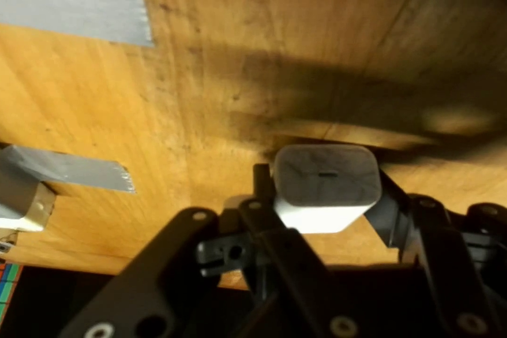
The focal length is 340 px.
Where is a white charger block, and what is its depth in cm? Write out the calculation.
Pixel: (326, 174)
Edges: (276, 188), (381, 188)
Size in the image = 381 - 276 = 105 px
Actual size ≈ 4.3 cm
Depth = focal length * actual size / size in the image = 340 * 4.3 / 105 = 13.9 cm
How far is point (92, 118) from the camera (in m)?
0.15
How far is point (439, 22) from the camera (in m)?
0.09
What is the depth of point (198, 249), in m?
0.11
